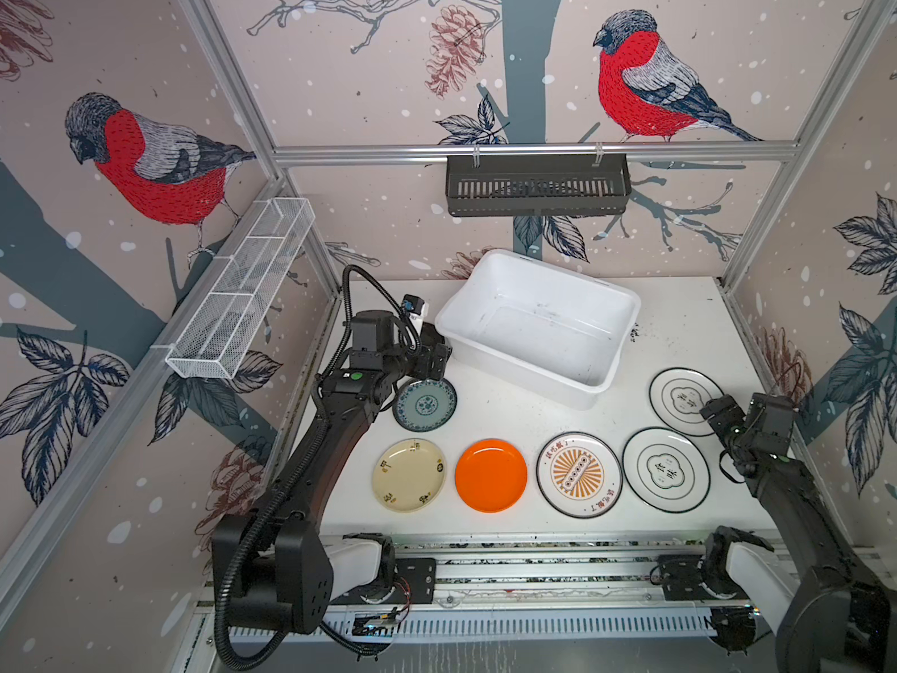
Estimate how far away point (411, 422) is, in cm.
95.0
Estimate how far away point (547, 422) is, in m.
0.954
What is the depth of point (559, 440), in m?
0.904
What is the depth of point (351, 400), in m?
0.552
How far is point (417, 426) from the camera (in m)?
0.944
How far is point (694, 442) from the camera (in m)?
0.906
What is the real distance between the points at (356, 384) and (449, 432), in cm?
40.1
